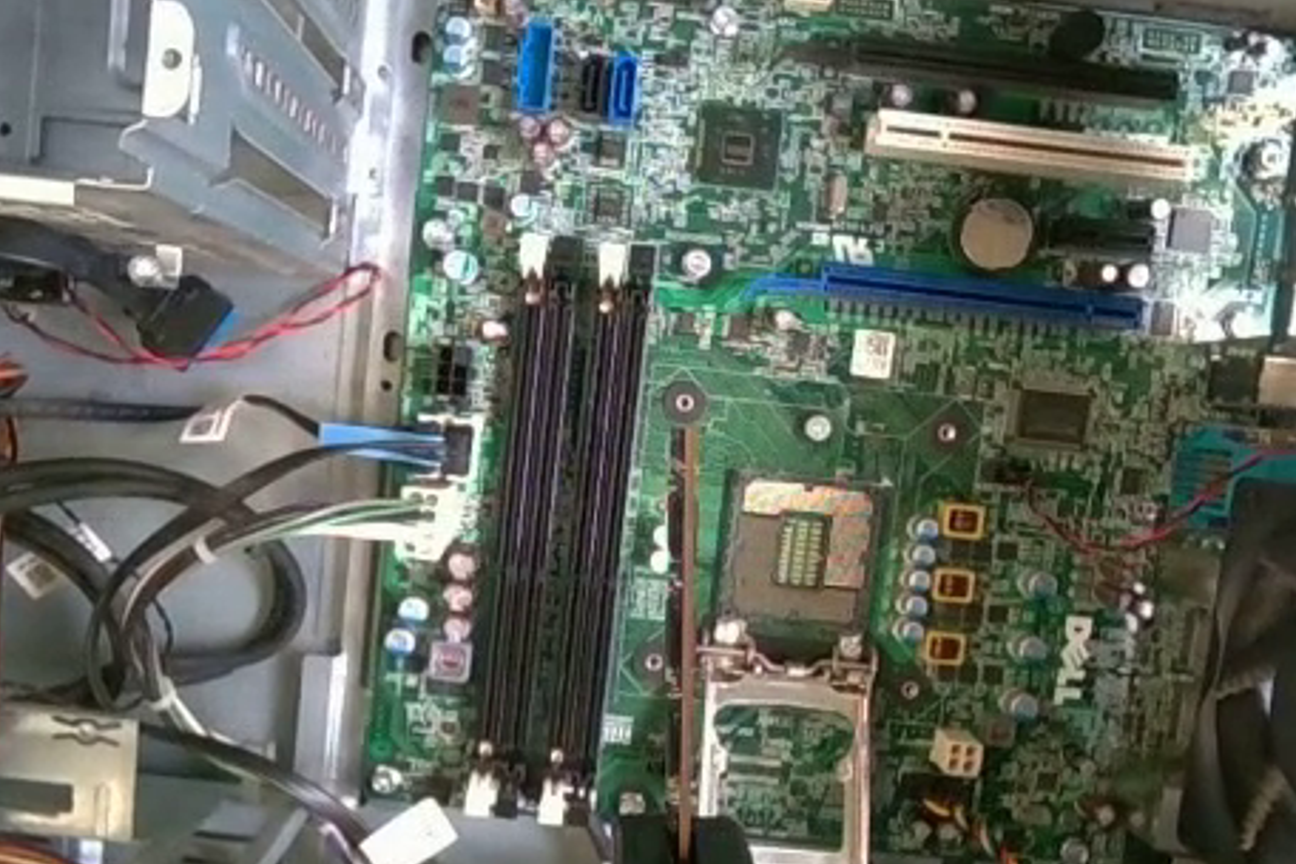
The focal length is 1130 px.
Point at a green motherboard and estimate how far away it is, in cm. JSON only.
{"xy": [834, 294], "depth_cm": 31.3}
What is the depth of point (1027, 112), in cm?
30.8
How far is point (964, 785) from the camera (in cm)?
32.7
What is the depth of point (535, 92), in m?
0.306
